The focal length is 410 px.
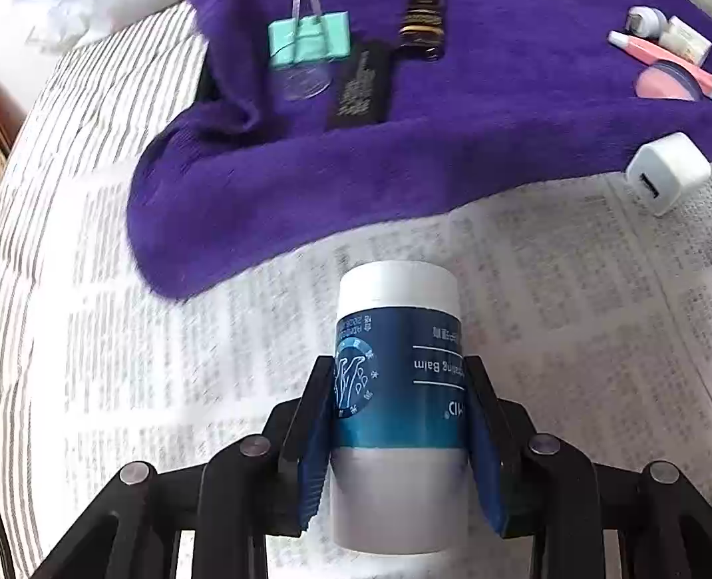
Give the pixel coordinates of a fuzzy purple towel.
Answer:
[504, 101]

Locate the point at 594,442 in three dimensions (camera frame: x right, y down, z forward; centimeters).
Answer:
(7.5, 5.1, 10.9)

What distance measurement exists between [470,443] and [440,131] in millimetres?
96

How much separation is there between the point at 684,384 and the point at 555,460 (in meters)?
0.089

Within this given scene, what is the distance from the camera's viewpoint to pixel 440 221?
0.496 feet

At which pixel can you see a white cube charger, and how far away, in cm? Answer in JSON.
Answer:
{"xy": [667, 174], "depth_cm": 12.5}

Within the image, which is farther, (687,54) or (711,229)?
(687,54)

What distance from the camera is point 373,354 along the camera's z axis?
0.322 ft

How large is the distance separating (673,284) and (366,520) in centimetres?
14.3

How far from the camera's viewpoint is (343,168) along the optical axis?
0.131 metres

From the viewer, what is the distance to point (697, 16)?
0.163m

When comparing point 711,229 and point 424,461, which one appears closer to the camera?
point 424,461

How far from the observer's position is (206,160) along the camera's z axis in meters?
0.126

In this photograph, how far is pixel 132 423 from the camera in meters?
0.130

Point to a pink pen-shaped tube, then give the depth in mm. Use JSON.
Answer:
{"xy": [655, 53], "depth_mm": 166}

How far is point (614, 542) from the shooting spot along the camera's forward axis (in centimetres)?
9.3

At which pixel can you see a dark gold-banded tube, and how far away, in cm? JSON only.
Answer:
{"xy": [422, 18], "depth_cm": 18.7}

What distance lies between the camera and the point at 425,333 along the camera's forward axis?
0.327 ft

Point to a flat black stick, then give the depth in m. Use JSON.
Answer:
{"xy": [361, 88], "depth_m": 0.164}

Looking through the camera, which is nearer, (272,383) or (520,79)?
(272,383)

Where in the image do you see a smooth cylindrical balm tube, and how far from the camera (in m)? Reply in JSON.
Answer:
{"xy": [398, 387], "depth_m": 0.094}

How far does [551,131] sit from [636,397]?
0.100 metres

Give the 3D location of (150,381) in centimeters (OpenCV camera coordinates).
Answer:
(-7.7, 3.5, 13.6)
